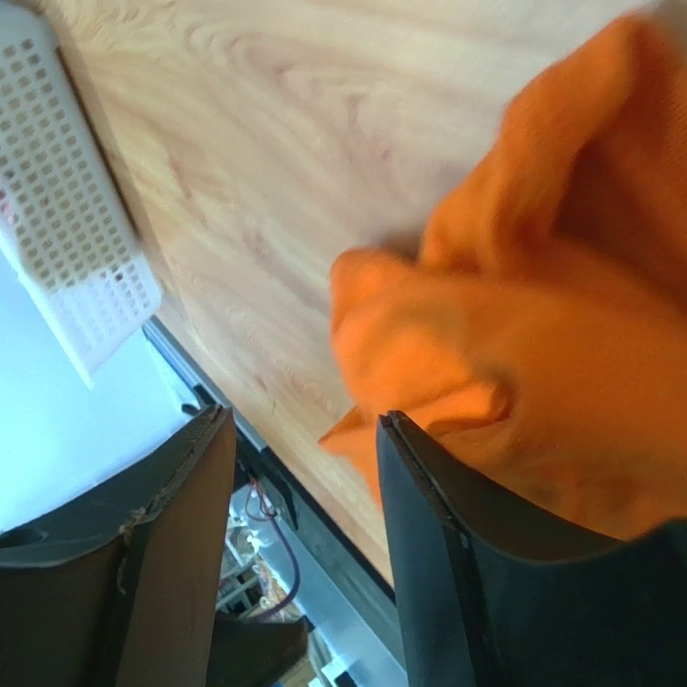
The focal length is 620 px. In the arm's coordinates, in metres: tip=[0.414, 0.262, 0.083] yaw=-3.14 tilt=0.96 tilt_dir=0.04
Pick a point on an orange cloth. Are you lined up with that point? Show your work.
Orange cloth: pixel (620, 239)
Going straight down, the gripper lands at: (503, 289)
Gap right in the picture: about 0.025 m
Gap up in the picture: about 0.042 m
Picture right, in the arm's axes = (cos(yaw), sin(yaw)) = (cos(-3.14), sin(-3.14)) = (-1.000, -0.002)
Picture up, in the arm's axes = (-sin(yaw), cos(yaw)) = (0.002, -1.000)
Move = gap right * picture right + gap up * picture up = 0.025 * (-1.000, -0.002) + 0.042 * (0.002, -1.000) = (-0.025, -0.042) m
Goal = tip + move = (0.414, 0.262) + (-0.025, -0.042) = (0.389, 0.220) m
Length of the move = sqrt((-0.025)^2 + (-0.042)^2) = 0.049 m
Lined up (within 0.02 m)? 0.049 >= 0.02, so no
